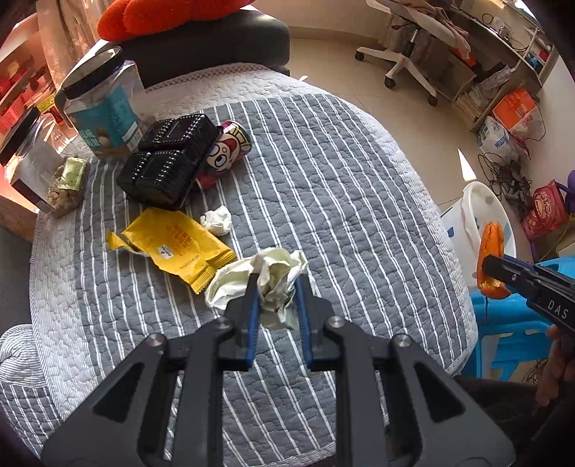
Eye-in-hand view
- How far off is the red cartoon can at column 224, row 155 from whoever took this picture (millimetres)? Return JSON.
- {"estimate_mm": 237}
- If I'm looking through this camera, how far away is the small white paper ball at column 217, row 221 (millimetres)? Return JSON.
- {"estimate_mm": 231}
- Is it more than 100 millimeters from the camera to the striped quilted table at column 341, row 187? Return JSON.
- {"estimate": true}
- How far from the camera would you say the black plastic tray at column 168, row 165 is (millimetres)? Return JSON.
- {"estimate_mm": 187}
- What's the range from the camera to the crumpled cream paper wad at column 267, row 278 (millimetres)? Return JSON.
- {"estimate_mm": 109}
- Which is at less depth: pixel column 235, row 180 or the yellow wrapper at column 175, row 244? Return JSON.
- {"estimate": "yellow wrapper at column 175, row 244"}
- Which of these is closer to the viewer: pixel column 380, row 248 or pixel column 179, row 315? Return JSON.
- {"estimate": "pixel column 179, row 315"}
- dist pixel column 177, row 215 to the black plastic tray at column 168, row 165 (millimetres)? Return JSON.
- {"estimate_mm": 60}
